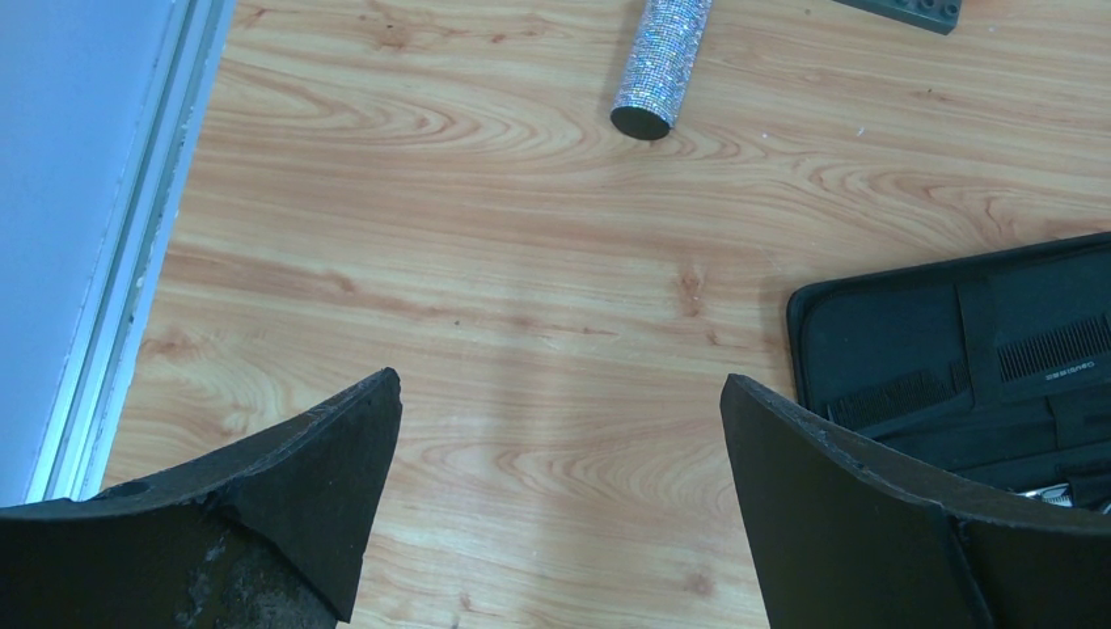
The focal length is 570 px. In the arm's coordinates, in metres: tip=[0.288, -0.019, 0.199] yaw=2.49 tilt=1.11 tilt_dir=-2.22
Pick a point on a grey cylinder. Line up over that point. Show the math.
Grey cylinder: pixel (646, 114)
Going straight down, the gripper lands at: (556, 420)
Error right in the image ≈ 0.049 m
Error up in the image ≈ 0.178 m
Image right, in the arm's axes = (cos(yaw), sin(yaw)) = (cos(2.49), sin(2.49)) = (-0.795, 0.606)
Image up, in the arm's axes = (-sin(yaw), cos(yaw)) = (-0.606, -0.795)
Move = error right × image right + error up × image up = 0.049 × (-0.795, 0.606) + 0.178 × (-0.606, -0.795) = (-0.147, -0.112) m
Goal = tip + move = (0.288, -0.019) + (-0.147, -0.112) = (0.141, -0.131) m
Length of the move = √((-0.147)² + (-0.112)²) = 0.185 m
Already lined up (within 0.02 m)? 0.185 ≥ 0.02, so no
